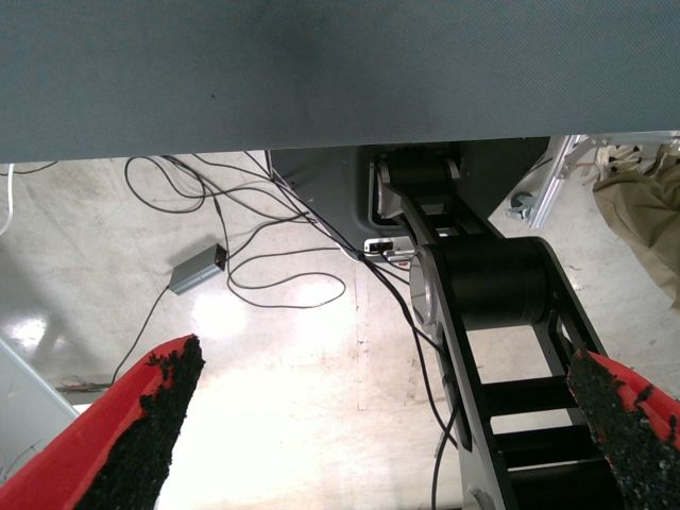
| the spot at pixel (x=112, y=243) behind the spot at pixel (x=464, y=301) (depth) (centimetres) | 87.5 |
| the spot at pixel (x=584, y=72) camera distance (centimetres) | 20.7 |
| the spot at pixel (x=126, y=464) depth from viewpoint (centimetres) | 6.7 |
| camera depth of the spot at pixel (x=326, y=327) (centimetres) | 184.3 |
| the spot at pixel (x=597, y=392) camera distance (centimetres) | 8.7 |
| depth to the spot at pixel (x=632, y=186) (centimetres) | 118.2 |
